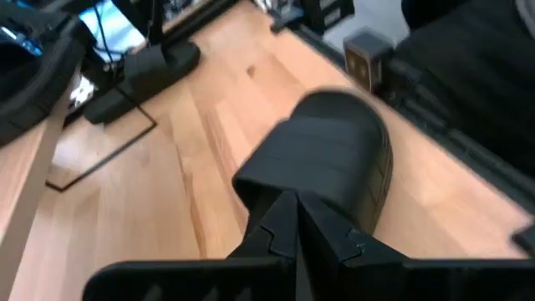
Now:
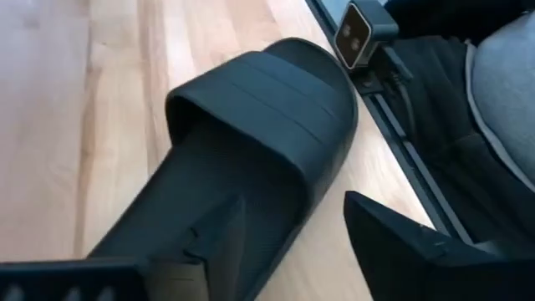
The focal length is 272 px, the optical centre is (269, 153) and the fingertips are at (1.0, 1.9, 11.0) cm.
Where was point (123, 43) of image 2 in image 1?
[199, 150]
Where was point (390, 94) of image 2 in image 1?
[414, 96]
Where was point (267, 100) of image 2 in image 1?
[299, 157]
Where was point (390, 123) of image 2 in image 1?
[427, 119]
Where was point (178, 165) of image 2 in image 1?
[256, 225]
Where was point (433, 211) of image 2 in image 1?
[502, 183]
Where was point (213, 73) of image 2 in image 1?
[256, 154]
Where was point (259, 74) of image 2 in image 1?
[290, 139]
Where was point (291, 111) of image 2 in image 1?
[320, 158]
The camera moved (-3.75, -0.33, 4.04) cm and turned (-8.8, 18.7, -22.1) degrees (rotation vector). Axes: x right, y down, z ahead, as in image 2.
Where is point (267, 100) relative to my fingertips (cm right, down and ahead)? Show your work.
Match in image 1: (299, 157)
Lens distortion: small
Corrected for the turn = (299, 157) rotated by (8.8, -18.7, 22.1) degrees = (216, 109)
Shift in x = 216 - 267 = -51 px
Pixels from centre = 216 - 269 = -53 px
Depth = (focal length · move right - pixels from centre · move ahead) / shift = (272 · (-3.75) - (-53) · 4.04) / (-51) = (-1020 - (-214.12)) / (-51) = -805.88 / (-51) = 15.8 cm
Right of the camera = (x - centre x) · depth / focal length = (267 - 269) · 15.8 / 272 = -0.1 cm
Down from the camera = (y - centre y) · depth / focal length = (100 - 153) · 15.8 / 272 = -3.1 cm
Offset = (right, down, depth) - fingertips = (-0.1, -3.1, 15.8) - (1.0, 1.9, 11.0) = (-1.1, -5.0, 4.8) cm
Between the fingers? no
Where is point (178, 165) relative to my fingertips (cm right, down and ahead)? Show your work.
Match in image 1: (256, 225)
Lens distortion: small
Corrected for the turn = (256, 225) rotated by (8.8, -18.7, 22.1) degrees = (145, 158)
Shift in x = 145 - 178 = -33 px
Pixels from centre = 145 - 269 = -124 px
Depth = (focal length · move right - pixels from centre · move ahead) / shift = (272 · (-3.75) - (-124) · 4.04) / (-33) = (-1020 - (-500.96)) / (-33) = -519.04 / (-33) = 15.7 cm
Right of the camera = (x - centre x) · depth / focal length = (178 - 269) · 15.7 / 272 = -5.3 cm
Down from the camera = (y - centre y) · depth / focal length = (165 - 153) · 15.7 / 272 = 0.7 cm
Offset = (right, down, depth) - fingertips = (-5.3, 0.7, 15.7) - (1.0, 1.9, 11.0) = (-6.3, -1.2, 4.7) cm
Between the fingers? no
